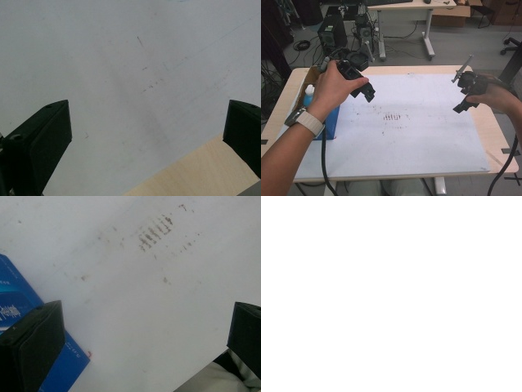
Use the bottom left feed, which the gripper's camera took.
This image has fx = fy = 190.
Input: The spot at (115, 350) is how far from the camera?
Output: 339 millimeters
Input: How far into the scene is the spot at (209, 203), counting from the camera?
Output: 330 millimeters
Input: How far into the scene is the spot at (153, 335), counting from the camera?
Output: 337 millimeters
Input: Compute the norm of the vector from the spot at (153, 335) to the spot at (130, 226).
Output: 195 millimeters
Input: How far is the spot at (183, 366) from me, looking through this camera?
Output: 337 millimeters
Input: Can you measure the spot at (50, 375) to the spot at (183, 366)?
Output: 222 millimeters
